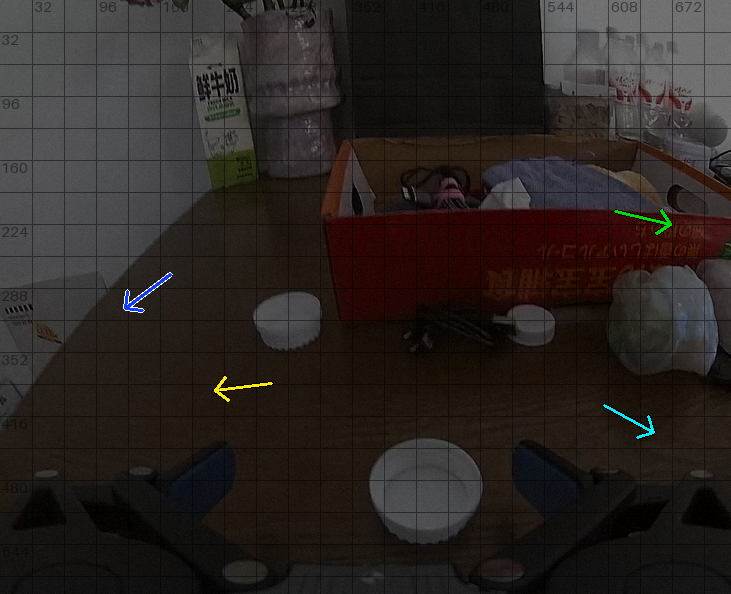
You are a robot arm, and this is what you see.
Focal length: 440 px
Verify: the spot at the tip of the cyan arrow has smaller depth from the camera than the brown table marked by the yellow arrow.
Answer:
Yes.
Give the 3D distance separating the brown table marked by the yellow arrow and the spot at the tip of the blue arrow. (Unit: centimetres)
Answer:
15.8 centimeters.
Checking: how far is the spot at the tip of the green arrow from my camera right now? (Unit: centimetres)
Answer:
21.8 centimeters.
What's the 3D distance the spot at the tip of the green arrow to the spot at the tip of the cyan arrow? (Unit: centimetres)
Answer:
13.0 centimeters.
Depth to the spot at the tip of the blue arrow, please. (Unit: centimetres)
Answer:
32.6 centimeters.
